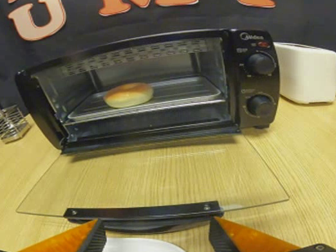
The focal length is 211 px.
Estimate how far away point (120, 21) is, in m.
0.60
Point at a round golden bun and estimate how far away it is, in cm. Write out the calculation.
Location: (128, 94)
Opposite edges: (103, 99), (152, 91)
Size in pixels = sqrt((152 - 103)^2 + (99 - 91)^2) = 50 px
Physical size: about 7.5 cm
Distance from the camera = focal length * physical size / size in pixels = 211 * 7.5 / 50 = 31.6 cm
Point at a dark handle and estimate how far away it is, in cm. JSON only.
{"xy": [142, 211], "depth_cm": 19.2}
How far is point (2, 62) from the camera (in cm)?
68.0
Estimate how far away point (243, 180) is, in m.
0.22
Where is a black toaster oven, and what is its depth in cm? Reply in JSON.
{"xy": [252, 78], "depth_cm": 22.2}
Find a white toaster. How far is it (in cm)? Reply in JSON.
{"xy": [307, 71], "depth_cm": 29.1}
